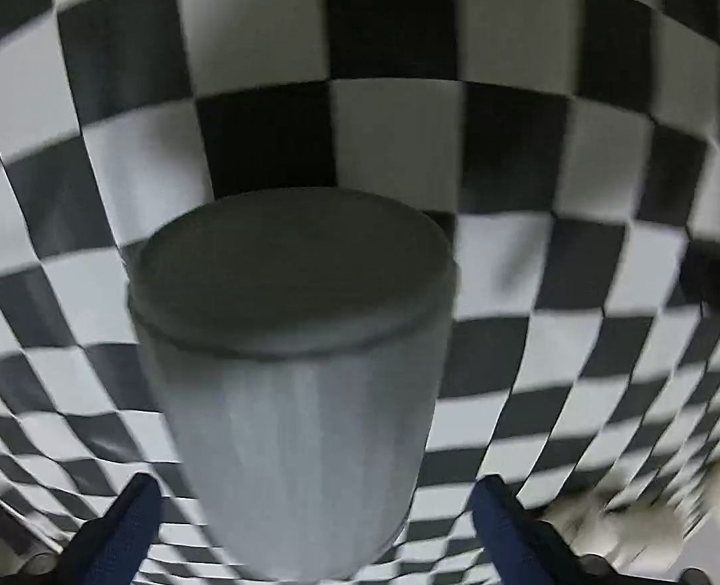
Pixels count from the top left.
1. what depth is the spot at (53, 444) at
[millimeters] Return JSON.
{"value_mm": 153}
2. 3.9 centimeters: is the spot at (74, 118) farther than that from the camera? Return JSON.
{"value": true}
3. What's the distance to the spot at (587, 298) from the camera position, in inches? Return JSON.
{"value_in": 4.8}
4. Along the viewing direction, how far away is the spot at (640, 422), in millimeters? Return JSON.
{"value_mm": 161}
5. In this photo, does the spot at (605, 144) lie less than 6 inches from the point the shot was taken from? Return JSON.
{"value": true}
